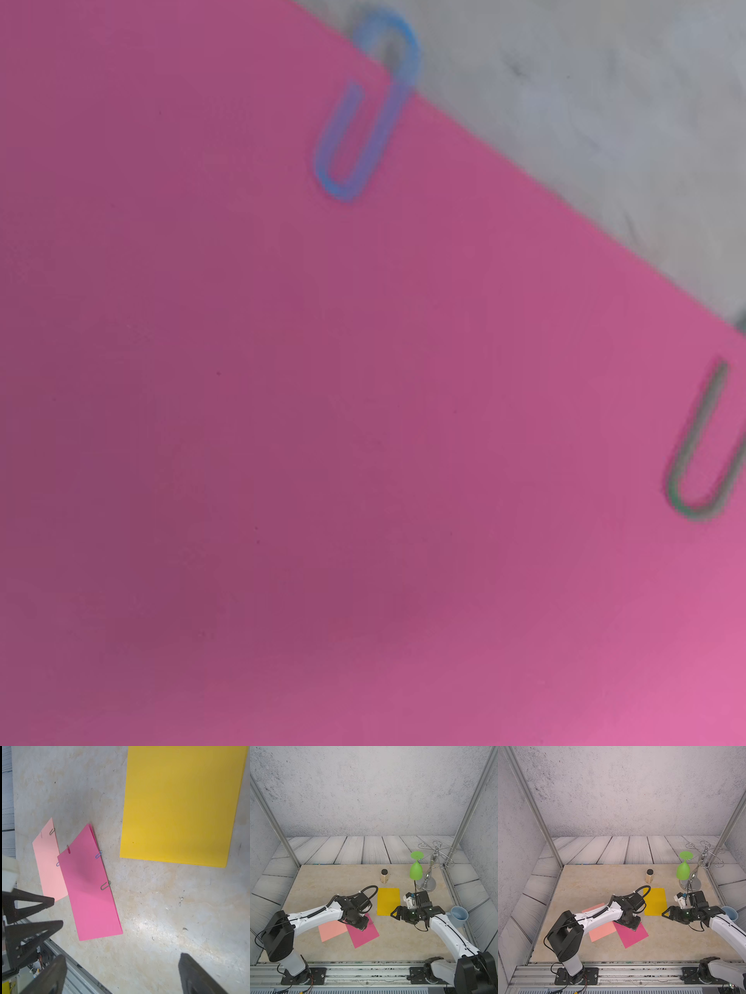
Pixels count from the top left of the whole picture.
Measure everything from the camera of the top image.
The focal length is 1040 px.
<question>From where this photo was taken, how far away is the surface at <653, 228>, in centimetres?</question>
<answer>13.5cm</answer>
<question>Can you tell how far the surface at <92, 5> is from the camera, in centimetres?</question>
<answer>14.2cm</answer>
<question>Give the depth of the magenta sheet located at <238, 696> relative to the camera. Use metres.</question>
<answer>0.145m</answer>
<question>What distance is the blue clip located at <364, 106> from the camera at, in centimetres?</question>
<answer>13.9cm</answer>
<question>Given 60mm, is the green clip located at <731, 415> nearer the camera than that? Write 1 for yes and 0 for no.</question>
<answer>0</answer>
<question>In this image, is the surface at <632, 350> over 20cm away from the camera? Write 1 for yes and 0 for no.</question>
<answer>0</answer>
